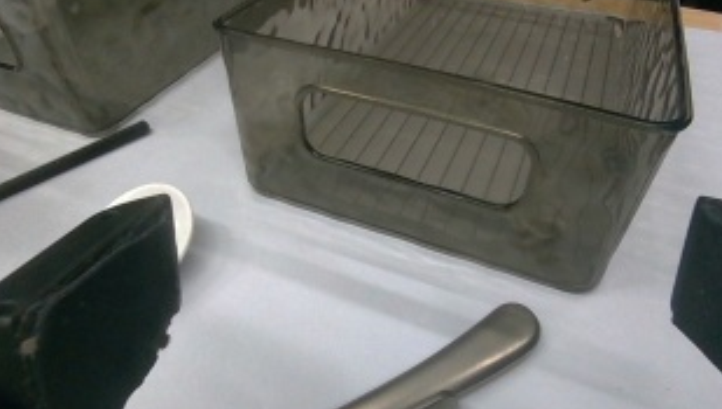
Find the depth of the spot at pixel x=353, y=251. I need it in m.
0.202 meters
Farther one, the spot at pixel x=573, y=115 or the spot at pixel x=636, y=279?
the spot at pixel x=636, y=279
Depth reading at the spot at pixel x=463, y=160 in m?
0.239 meters
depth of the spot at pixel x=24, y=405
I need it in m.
0.057 meters
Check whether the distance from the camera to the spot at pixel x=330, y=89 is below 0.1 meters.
no
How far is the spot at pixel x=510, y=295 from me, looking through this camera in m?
0.185 meters
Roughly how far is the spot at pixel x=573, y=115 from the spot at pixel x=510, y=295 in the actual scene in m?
0.074 meters
